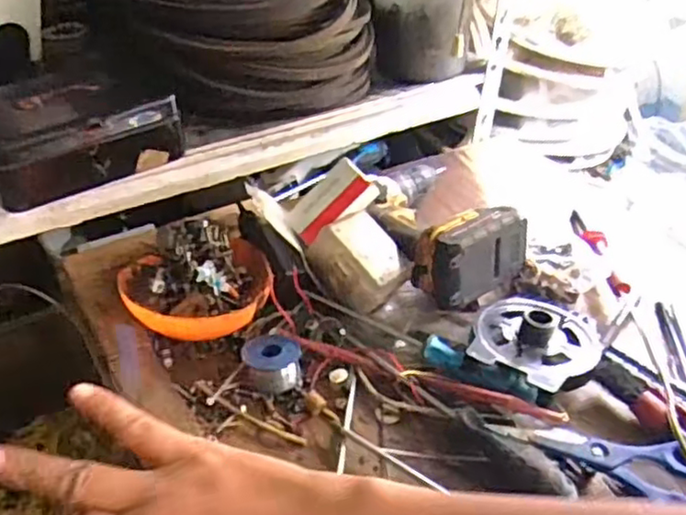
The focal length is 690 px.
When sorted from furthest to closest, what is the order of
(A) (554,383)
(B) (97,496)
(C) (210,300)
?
(C) (210,300)
(A) (554,383)
(B) (97,496)

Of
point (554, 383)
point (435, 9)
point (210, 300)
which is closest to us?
point (554, 383)

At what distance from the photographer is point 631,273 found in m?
0.760

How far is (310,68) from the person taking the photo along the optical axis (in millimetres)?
790

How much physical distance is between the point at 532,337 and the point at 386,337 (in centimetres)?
13.8

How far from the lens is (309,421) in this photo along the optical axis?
613mm

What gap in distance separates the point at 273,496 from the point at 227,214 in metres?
0.498

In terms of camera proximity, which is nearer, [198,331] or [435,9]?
[198,331]

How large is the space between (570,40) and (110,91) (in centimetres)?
68.3

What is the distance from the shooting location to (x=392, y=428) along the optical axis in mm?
614

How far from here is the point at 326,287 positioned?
2.282 feet

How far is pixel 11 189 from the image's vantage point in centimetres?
64.3

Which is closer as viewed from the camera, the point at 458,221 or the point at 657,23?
the point at 458,221

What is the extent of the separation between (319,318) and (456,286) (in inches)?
5.46

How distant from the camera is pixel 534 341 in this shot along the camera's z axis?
2.137 feet

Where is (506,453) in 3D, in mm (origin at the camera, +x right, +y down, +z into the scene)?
(134, 161, 564)

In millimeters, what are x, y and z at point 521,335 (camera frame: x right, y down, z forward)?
(169, 74, 654)

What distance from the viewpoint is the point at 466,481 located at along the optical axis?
57.7 centimetres

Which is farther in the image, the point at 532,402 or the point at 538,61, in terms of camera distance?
the point at 538,61

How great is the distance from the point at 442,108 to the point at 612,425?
48.6 centimetres

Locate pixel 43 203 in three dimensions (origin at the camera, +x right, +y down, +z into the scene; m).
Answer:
(-0.301, -0.054, 0.682)

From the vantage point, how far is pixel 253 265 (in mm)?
717

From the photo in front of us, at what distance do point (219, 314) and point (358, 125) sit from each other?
34.9 centimetres
